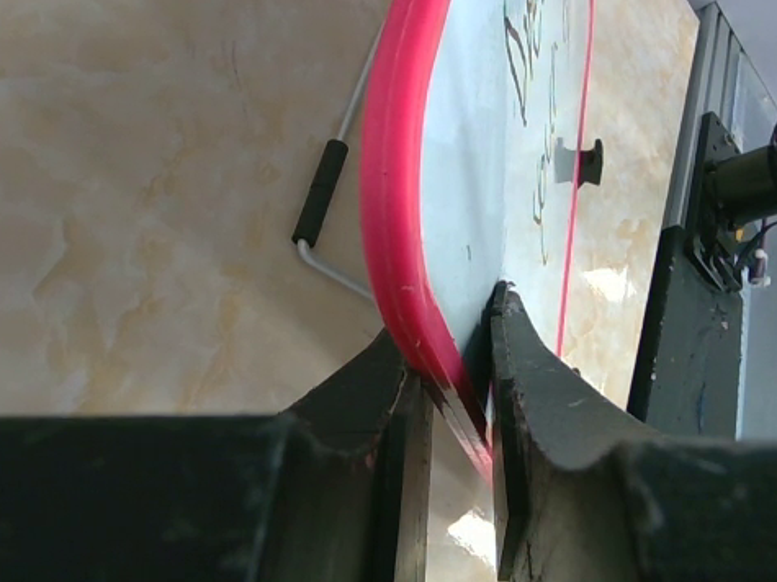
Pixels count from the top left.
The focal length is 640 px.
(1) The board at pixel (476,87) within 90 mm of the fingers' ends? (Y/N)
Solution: Y
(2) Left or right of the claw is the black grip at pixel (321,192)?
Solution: Left.
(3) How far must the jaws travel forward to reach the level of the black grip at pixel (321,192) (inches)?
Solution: 4.2 in from the fingertips.
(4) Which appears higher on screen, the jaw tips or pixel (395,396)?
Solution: In the 2D image, the jaw tips appear higher than pixel (395,396).
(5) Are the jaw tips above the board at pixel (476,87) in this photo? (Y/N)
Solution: N.
